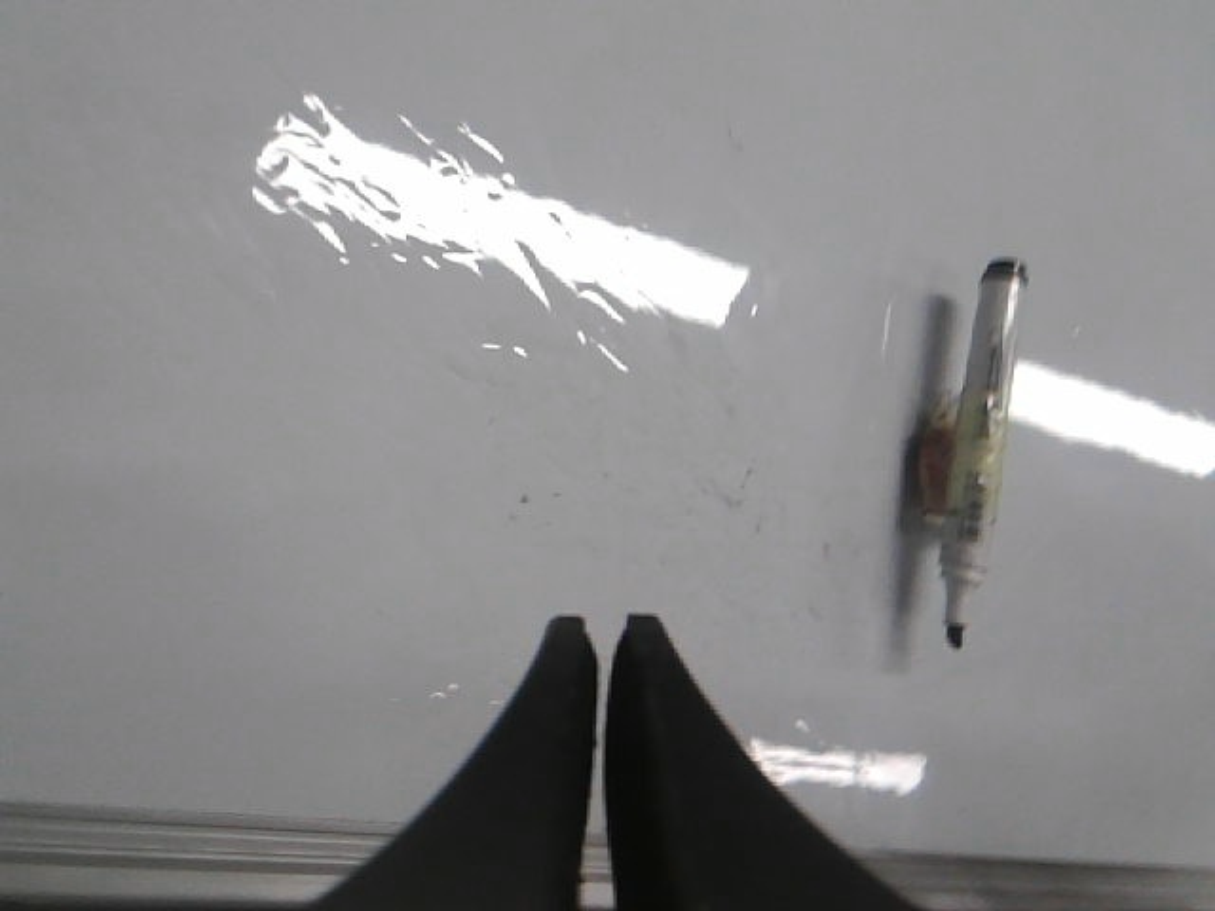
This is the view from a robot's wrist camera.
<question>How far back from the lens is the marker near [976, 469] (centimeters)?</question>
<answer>30.3 centimeters</answer>
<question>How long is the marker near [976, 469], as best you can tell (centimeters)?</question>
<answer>13.4 centimeters</answer>
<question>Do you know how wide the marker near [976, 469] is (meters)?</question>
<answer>0.016 meters</answer>
